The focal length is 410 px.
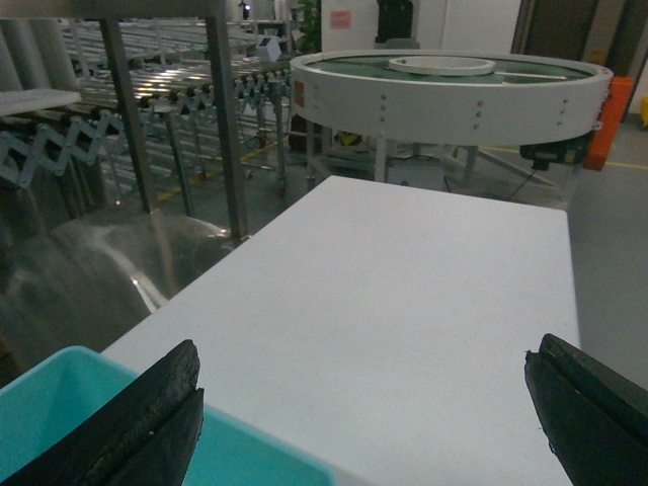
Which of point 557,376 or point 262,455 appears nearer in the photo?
point 557,376

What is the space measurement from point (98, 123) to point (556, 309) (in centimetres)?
150.6

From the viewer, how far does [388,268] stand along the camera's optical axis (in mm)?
605

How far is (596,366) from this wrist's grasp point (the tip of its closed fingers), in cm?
4.9

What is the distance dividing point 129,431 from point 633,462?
90 mm

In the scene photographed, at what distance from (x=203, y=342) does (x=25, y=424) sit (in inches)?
7.41

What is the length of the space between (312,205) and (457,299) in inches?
14.48

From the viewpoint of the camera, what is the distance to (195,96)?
178.5 cm

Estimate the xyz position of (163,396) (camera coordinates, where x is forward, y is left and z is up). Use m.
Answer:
(0.081, 0.034, -0.028)

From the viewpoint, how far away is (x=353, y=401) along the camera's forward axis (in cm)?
39.4

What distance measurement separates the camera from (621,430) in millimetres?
75

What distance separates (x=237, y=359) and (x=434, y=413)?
8.27 inches

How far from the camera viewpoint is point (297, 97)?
6.580 feet

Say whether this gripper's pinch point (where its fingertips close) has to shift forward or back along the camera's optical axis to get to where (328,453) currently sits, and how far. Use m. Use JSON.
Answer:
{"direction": "forward", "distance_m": 0.248}

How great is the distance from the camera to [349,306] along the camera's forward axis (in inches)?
20.68

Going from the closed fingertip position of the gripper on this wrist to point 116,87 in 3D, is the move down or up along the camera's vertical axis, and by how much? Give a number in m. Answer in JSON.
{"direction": "up", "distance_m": 0.504}

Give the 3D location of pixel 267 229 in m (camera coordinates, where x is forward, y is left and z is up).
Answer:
(0.709, 0.114, 0.042)

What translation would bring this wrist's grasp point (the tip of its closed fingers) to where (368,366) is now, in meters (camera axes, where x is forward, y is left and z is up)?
(0.334, -0.028, -0.097)

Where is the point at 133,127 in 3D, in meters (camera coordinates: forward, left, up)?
(1.235, 0.607, 0.384)

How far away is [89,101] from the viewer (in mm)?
1548

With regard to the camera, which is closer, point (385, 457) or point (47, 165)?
point (385, 457)

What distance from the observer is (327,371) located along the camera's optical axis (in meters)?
0.43

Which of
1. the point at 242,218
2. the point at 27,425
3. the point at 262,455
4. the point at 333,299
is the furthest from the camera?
the point at 242,218

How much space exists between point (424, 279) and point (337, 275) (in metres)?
0.12

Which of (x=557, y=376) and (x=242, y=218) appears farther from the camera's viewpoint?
(x=242, y=218)

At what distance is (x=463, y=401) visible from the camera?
15.47 inches

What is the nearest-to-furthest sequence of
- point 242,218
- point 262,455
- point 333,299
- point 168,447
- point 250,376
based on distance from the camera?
point 168,447, point 262,455, point 250,376, point 333,299, point 242,218
